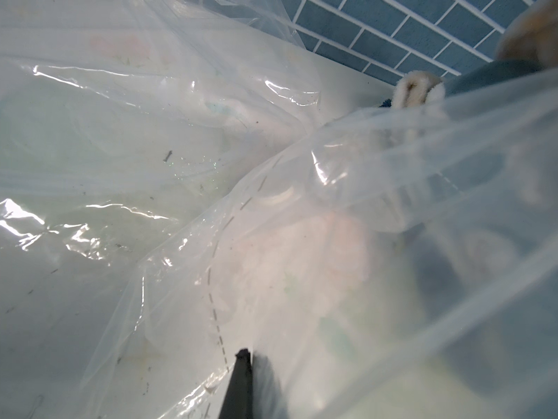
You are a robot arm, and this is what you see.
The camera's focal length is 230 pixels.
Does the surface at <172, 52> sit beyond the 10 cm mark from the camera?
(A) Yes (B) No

A

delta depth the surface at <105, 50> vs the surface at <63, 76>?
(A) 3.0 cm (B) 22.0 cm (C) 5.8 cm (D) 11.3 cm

A

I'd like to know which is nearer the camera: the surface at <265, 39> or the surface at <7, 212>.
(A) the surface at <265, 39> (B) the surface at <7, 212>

B

